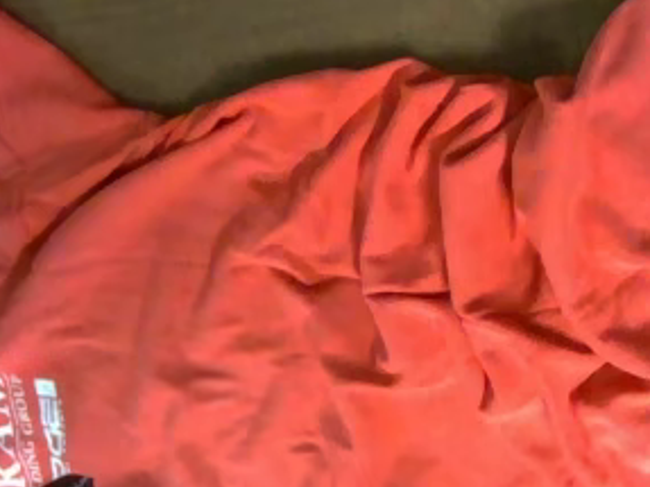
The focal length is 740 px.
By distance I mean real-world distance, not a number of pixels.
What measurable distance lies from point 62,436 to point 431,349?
0.788 feet

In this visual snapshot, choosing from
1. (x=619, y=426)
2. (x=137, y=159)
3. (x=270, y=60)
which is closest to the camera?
(x=619, y=426)

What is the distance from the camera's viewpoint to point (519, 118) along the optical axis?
0.281m

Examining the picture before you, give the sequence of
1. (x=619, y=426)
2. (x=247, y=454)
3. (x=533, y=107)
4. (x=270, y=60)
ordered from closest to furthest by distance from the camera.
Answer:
(x=533, y=107)
(x=619, y=426)
(x=270, y=60)
(x=247, y=454)

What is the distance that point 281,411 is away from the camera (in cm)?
37.5

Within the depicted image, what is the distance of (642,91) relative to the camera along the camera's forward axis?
261 millimetres

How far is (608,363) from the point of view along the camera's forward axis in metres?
0.292

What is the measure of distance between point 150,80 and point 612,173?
220 millimetres

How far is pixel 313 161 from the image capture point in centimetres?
33.3

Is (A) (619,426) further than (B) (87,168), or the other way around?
(B) (87,168)

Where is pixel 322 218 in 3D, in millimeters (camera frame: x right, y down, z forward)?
(0, -11, 335)

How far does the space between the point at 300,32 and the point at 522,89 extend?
0.104 m

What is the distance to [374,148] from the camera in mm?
314

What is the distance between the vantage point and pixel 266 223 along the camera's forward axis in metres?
0.349

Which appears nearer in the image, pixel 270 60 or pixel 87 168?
pixel 270 60

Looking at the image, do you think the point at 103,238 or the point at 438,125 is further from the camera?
the point at 103,238

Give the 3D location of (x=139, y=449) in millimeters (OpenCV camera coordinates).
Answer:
(-101, 114, 423)

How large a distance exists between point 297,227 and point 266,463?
0.133 metres

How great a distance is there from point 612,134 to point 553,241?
4.6 centimetres

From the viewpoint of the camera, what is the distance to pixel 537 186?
26.9 cm

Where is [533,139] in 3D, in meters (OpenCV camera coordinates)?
(0.078, -0.039, 0.268)

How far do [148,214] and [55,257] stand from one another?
6.1 cm

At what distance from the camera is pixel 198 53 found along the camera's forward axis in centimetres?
35.2
